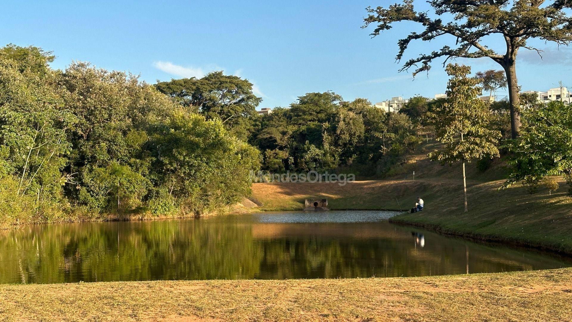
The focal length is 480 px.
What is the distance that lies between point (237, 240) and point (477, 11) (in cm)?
2344

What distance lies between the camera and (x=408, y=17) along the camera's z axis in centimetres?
3747

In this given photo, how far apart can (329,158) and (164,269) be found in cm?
6003

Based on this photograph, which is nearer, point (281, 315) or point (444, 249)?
point (281, 315)

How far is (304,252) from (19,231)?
66.8 feet

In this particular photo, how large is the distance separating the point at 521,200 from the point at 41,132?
1275 inches

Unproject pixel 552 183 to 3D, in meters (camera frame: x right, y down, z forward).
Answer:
(14.69, 1.24, 26.56)

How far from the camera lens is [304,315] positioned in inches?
359

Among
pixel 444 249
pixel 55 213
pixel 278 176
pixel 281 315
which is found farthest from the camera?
pixel 278 176

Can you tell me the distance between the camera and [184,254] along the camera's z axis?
21.0 metres

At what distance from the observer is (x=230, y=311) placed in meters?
9.43

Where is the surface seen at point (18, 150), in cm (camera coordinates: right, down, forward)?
(-1848, -71, 3334)

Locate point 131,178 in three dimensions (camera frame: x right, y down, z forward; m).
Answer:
(-12.78, 1.44, 39.94)

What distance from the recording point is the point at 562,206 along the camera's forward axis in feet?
78.7

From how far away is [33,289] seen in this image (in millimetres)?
11680

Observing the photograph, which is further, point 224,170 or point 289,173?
point 289,173

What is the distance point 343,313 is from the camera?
918 cm

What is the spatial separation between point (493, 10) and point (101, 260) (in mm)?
29906

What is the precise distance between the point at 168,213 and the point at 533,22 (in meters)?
32.9

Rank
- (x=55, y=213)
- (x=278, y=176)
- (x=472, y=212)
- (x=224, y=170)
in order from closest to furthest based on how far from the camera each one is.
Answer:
(x=472, y=212)
(x=55, y=213)
(x=224, y=170)
(x=278, y=176)

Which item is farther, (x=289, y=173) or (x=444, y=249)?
(x=289, y=173)

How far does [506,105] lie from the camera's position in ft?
218

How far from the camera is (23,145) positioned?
33188mm
